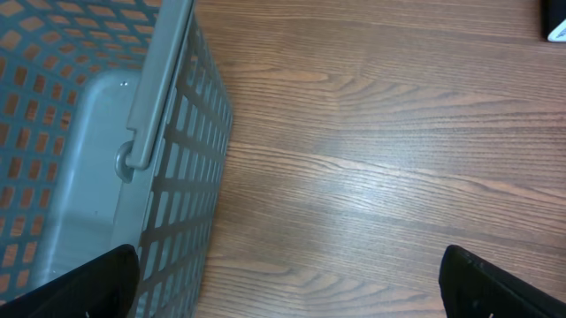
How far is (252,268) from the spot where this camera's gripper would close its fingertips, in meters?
0.33

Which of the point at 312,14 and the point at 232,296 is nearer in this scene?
the point at 232,296

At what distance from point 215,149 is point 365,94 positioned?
23.1 centimetres

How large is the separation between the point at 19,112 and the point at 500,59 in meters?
0.64

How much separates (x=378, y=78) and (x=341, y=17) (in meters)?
0.11

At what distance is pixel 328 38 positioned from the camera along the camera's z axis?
43.5 cm

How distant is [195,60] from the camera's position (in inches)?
9.04

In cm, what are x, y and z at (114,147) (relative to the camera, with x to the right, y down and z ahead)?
(-25.9, -1.8, 43.5)

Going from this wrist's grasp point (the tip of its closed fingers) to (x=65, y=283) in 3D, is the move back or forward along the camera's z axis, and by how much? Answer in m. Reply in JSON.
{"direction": "back", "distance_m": 0.029}

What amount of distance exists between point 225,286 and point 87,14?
369mm

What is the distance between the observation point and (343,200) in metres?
0.40

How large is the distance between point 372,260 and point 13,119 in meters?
0.48

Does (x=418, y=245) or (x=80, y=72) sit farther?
(x=80, y=72)

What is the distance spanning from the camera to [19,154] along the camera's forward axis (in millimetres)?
351

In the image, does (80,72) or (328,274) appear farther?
(80,72)

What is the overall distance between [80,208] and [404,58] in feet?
1.74

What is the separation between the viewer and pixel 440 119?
405 mm

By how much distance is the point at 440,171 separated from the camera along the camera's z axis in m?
0.40

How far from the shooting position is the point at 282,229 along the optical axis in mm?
403

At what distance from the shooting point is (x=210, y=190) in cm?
35.5

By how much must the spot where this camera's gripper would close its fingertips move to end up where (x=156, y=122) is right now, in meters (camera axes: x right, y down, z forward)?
(-0.066, -0.053, 0.054)

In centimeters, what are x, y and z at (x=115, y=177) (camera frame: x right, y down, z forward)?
(-25.4, 2.7, 42.9)

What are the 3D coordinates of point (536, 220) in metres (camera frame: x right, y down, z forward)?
(0.335, 0.080, 0.378)

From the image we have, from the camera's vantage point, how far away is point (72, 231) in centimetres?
42.0

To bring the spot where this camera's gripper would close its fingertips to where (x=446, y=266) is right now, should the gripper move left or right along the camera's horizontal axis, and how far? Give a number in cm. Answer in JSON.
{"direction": "right", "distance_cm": 5.3}
